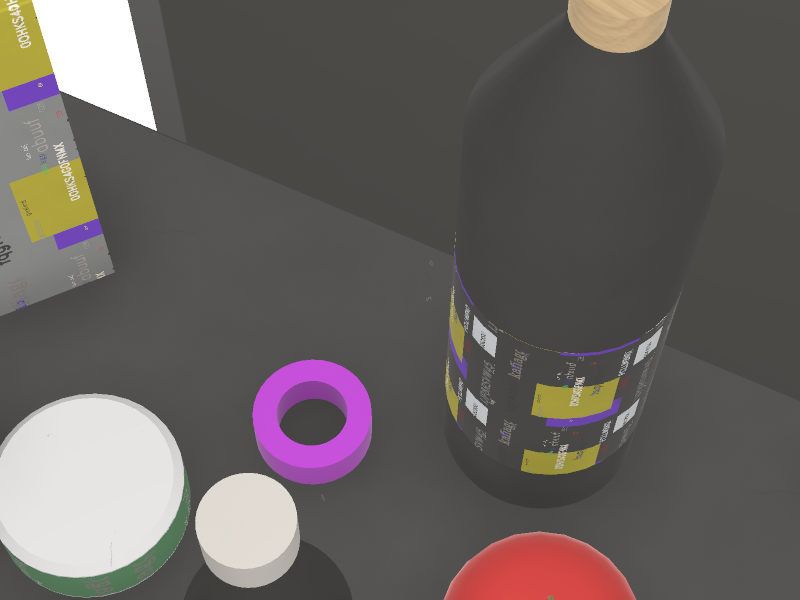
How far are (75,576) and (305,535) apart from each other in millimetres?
104

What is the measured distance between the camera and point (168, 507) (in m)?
0.681

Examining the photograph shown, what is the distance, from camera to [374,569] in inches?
27.70

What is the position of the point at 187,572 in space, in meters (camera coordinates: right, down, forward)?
(-0.094, 0.120, 0.702)

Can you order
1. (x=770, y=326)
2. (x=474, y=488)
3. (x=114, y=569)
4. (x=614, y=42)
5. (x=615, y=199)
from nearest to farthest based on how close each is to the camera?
(x=614, y=42)
(x=615, y=199)
(x=114, y=569)
(x=474, y=488)
(x=770, y=326)

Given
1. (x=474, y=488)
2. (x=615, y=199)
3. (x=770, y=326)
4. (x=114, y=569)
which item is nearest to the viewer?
(x=615, y=199)

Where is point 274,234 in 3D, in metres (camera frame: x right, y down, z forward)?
(-0.062, -0.032, 0.786)

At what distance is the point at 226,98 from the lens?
118.2 cm

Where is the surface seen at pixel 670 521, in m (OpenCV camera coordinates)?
(0.121, 0.099, 0.715)

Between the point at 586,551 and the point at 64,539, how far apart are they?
0.717 ft

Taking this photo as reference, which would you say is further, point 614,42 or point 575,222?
point 575,222

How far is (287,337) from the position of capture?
0.758 metres

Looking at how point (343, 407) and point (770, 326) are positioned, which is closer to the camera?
point (343, 407)

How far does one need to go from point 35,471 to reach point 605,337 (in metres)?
0.265

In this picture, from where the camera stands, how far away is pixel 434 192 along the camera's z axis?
1157 mm

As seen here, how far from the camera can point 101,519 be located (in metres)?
0.677

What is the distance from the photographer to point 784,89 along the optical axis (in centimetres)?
89.4

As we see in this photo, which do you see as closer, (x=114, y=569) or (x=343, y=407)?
(x=114, y=569)

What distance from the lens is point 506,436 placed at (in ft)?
2.163

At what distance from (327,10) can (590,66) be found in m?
0.572

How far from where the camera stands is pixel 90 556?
0.669 m

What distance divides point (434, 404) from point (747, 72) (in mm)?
295

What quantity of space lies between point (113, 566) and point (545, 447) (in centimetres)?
18.8
